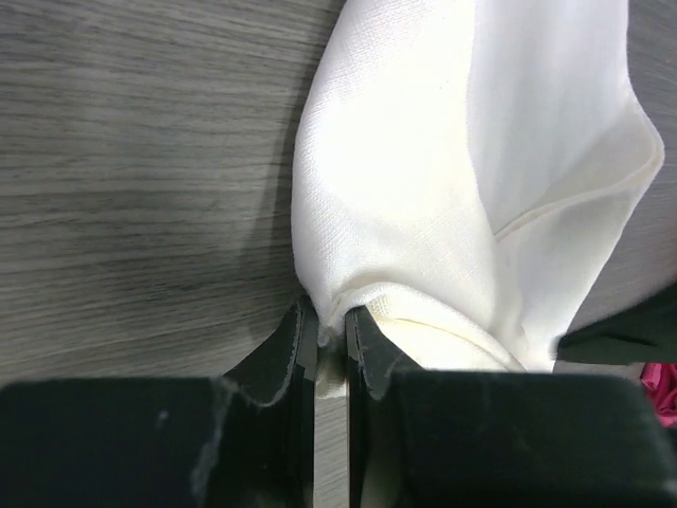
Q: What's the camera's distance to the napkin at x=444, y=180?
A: Its depth is about 0.188 meters.
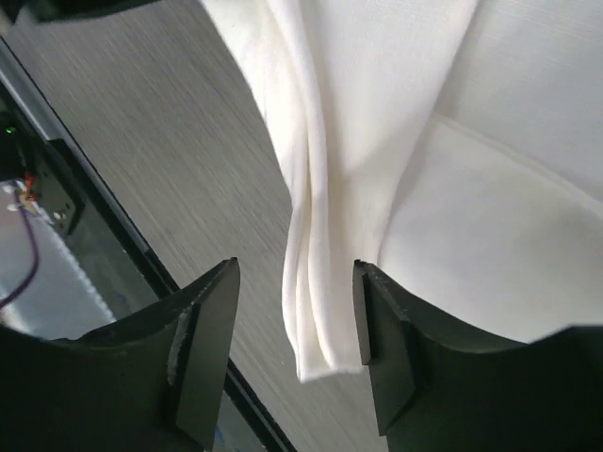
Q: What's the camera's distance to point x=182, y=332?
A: Its depth is about 0.083 meters.
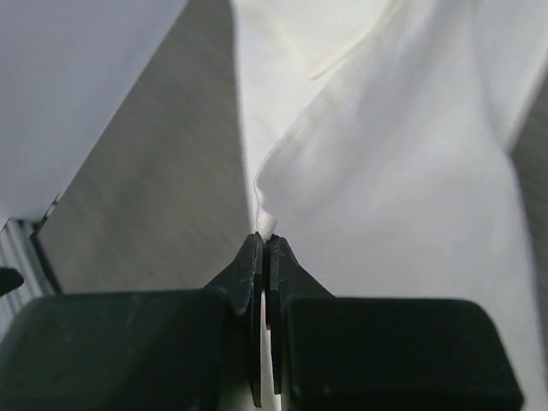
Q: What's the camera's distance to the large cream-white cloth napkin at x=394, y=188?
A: Its depth is about 0.252 meters.
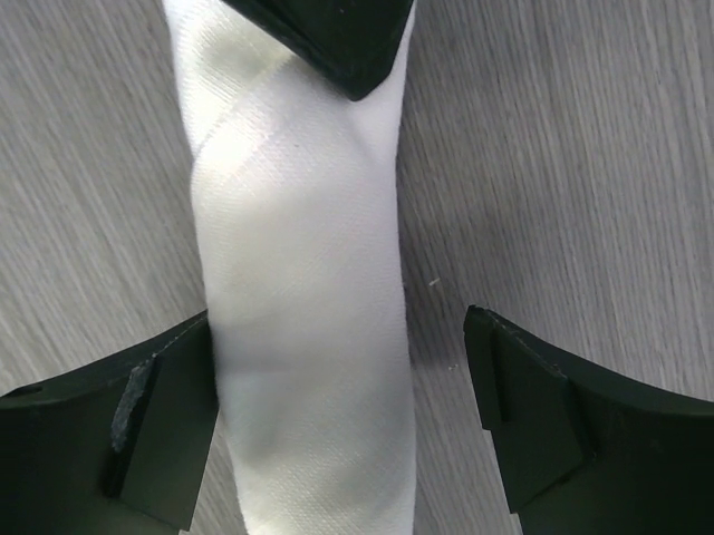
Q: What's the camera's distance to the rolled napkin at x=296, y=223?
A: Its depth is about 0.111 meters.
